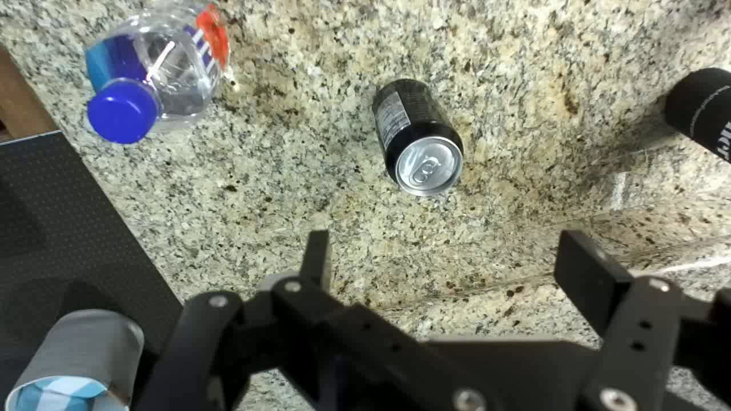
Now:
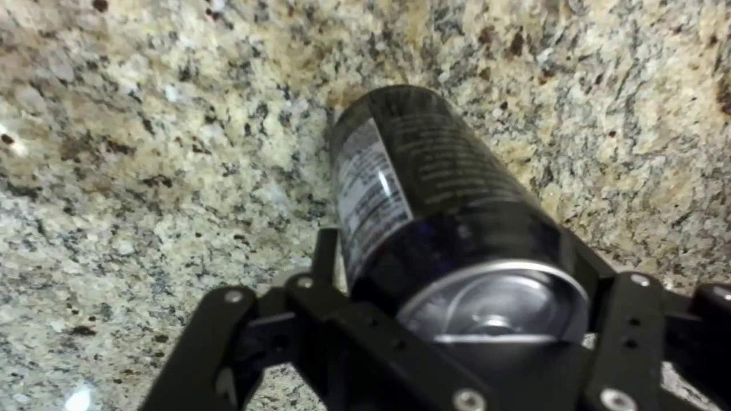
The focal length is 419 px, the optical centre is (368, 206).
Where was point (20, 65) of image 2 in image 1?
[250, 51]
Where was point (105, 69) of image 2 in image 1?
[285, 57]
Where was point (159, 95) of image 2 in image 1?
[304, 71]
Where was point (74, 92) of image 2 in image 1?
[268, 65]
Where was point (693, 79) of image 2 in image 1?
[551, 92]
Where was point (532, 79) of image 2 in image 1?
[473, 83]
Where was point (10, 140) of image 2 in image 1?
[234, 83]
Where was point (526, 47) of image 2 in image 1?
[471, 68]
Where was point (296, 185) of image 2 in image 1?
[355, 121]
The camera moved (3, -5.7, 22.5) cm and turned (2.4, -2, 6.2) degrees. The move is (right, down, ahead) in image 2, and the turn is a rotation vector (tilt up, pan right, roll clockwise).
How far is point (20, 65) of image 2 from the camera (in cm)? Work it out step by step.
Same point in image 1: (250, 51)
Lens distortion: small
With the camera's turn undone = (250, 51) rotated by (-2.4, 2, -6.2) degrees = (252, 84)
Shift in x = 252 - 20 = 232 px
Pixels from centre = 252 - 368 = -116 px
Depth = (focal length * move right - pixels from centre * move ahead) / shift = (419 * 3 - (-116) * 22.5) / 232 = (1257 - (-2610)) / 232 = 3867 / 232 = 16.7 cm
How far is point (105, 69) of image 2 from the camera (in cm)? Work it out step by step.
Same point in image 1: (285, 57)
Lens distortion: small
With the camera's turn undone = (285, 57) rotated by (-2.4, 2, -6.2) degrees = (287, 86)
Shift in x = 287 - 105 = 182 px
Pixels from centre = 287 - 368 = -81 px
Depth = (focal length * move right - pixels from centre * move ahead) / shift = (419 * 3 - (-81) * 22.5) / 182 = (1257 - (-1822.5)) / 182 = 3079.5 / 182 = 16.9 cm
